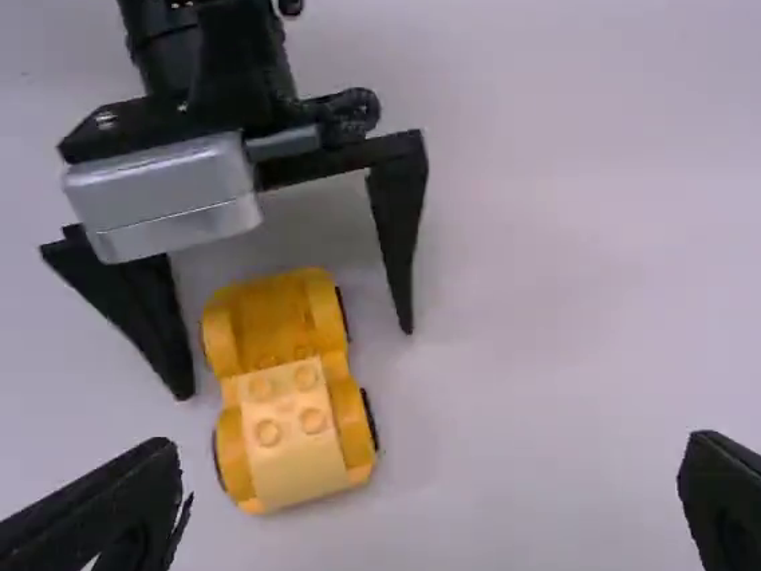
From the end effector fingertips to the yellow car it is 4 in.
